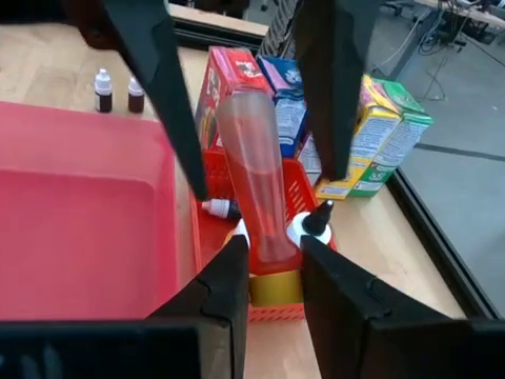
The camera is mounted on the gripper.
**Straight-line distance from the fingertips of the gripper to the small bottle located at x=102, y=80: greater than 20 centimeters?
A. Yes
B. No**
A. Yes

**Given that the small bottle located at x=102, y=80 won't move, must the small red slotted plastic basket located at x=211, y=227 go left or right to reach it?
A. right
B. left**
B. left

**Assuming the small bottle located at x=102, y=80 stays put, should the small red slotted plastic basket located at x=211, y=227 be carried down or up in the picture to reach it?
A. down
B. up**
B. up

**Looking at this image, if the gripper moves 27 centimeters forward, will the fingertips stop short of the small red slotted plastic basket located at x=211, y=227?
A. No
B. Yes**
A. No

